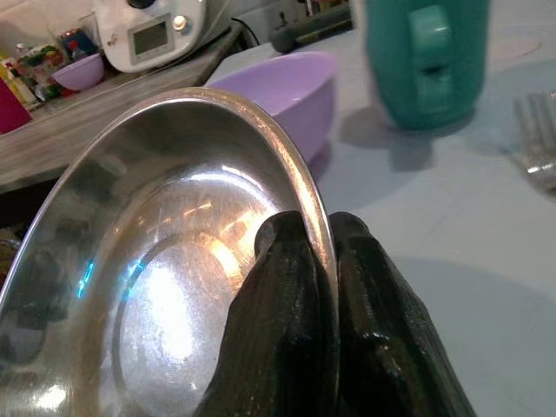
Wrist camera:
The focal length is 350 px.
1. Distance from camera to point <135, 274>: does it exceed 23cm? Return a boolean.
false
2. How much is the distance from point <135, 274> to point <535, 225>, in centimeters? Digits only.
18.2
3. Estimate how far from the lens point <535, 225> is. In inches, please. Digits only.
6.2
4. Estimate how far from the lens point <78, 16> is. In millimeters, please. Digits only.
1016
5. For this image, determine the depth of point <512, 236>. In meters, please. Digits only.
0.156
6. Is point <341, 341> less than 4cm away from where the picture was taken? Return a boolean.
false
